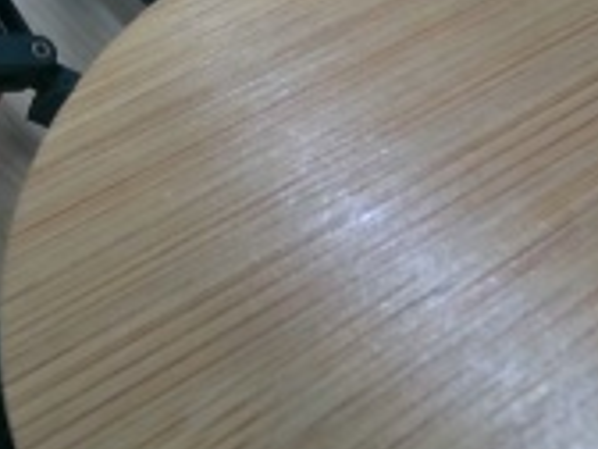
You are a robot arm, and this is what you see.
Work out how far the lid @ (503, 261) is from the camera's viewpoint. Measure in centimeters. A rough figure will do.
Around 6cm.
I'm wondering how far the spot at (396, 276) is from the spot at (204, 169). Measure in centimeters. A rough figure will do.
I'd say 2cm.
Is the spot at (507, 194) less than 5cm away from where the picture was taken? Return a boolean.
false
